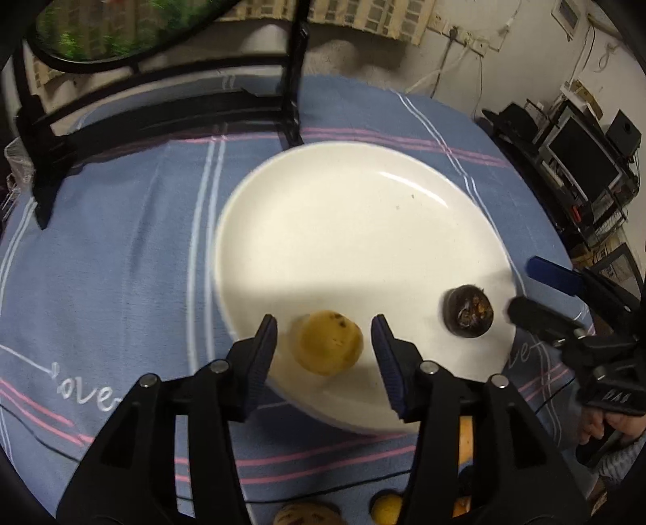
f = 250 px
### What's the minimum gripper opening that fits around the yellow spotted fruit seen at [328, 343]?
About 3.6 centimetres

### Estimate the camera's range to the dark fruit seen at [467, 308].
About 16.1 centimetres

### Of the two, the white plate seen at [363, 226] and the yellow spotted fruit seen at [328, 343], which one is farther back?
The white plate

